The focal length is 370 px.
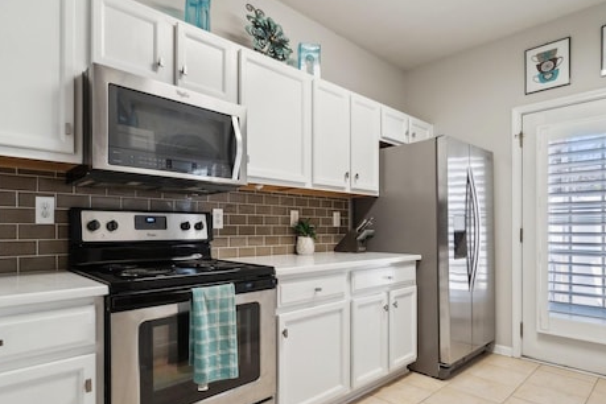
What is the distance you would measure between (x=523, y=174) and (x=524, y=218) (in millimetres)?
364

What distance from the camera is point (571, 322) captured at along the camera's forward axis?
302 cm

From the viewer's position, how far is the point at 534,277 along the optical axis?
10.6 feet

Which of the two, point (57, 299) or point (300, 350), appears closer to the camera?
point (57, 299)

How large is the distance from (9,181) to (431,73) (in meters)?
3.74

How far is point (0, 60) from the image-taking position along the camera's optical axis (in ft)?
4.08

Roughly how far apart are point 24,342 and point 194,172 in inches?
37.8

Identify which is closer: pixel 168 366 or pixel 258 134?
pixel 168 366

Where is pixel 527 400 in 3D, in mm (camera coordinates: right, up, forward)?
(1410, -1275, 2444)

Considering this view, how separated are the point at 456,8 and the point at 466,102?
0.91 m

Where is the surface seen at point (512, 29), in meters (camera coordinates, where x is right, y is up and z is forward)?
(1.72, 1.42, 3.40)

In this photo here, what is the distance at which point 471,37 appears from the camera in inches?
138

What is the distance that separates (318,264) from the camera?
203 cm

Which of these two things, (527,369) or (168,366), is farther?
(527,369)

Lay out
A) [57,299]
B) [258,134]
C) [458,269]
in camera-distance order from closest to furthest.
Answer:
[57,299]
[258,134]
[458,269]

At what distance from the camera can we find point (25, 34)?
1302 mm

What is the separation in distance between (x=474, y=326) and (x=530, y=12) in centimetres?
247

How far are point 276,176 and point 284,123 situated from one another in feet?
1.11

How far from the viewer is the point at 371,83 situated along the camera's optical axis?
12.1 ft

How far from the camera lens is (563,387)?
2.69 m

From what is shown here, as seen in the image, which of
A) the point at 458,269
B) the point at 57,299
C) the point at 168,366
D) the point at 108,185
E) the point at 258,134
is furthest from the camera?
the point at 458,269

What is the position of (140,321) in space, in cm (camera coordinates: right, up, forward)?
(-59, -43, 123)

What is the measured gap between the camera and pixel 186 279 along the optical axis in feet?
4.51
